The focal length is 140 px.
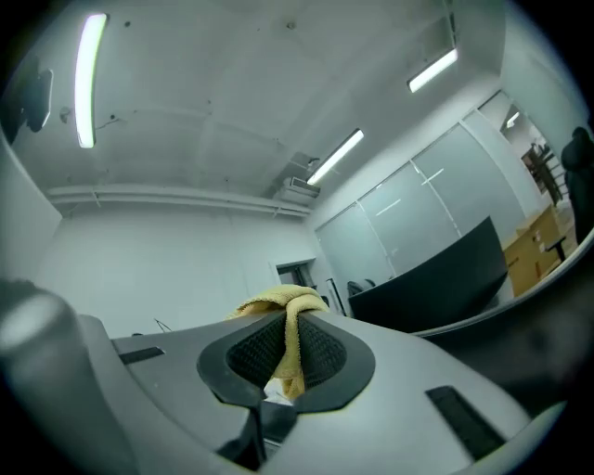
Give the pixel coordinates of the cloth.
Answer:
(289, 330)

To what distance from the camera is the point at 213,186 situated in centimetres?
241.3

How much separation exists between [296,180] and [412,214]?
2143 mm

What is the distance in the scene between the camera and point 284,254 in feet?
8.927

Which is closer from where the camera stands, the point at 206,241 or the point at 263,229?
the point at 206,241

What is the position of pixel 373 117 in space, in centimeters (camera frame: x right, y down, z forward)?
(154.7, -239.0, 205.5)

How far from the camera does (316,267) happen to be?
3.254m

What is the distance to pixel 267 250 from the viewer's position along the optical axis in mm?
2533

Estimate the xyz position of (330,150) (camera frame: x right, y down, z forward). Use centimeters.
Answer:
(79.3, -194.8, 279.2)

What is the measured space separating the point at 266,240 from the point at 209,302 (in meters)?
1.446

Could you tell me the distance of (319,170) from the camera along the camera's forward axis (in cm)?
213.7

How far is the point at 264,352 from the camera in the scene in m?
0.079

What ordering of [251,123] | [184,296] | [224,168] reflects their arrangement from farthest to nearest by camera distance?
[224,168] → [251,123] → [184,296]

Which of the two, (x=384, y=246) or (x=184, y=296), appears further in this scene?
(x=384, y=246)

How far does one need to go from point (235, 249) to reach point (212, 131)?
6.074 feet

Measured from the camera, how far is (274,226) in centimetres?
291.6

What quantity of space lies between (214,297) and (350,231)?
2.568 meters

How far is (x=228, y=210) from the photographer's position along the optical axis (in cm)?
243.7
